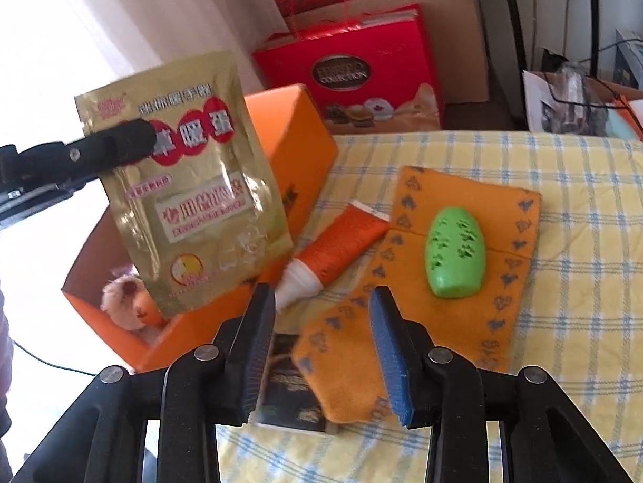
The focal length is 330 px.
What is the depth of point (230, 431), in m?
0.211
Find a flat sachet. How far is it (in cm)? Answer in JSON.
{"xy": [194, 185], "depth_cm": 15.0}
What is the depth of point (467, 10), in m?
0.450
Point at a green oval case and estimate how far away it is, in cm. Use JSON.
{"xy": [455, 254], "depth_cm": 20.3}
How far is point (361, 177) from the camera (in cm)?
33.7
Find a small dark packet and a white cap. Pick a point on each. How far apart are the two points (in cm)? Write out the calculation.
Small dark packet: pixel (289, 391), depth ≈ 19.5 cm
White cap: pixel (299, 282), depth ≈ 25.1 cm
Offset across the image ≈ 6.5 cm
Depth offset = 25.1 − 19.5 = 5.6 cm
Straight-line distance = √(offset across the image² + depth offset²) = √(6.5² + 5.6²) = 8.6 cm
